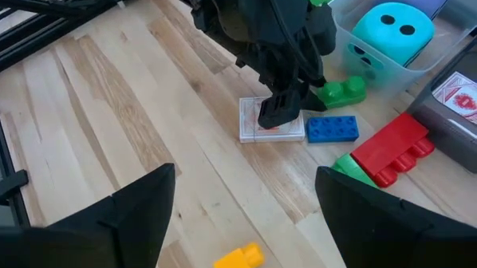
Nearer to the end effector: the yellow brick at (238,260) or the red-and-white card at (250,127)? yellow brick
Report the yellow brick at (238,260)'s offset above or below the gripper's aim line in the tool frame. down: 19.0 cm
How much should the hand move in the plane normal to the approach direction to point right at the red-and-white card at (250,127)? right: 3.1 cm, then down: 7.2 cm
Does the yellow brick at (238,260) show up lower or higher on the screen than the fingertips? lower
